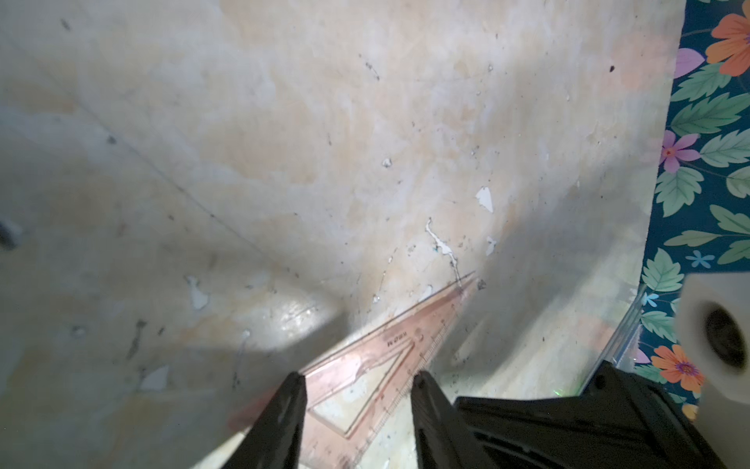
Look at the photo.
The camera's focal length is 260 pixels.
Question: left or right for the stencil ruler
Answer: right

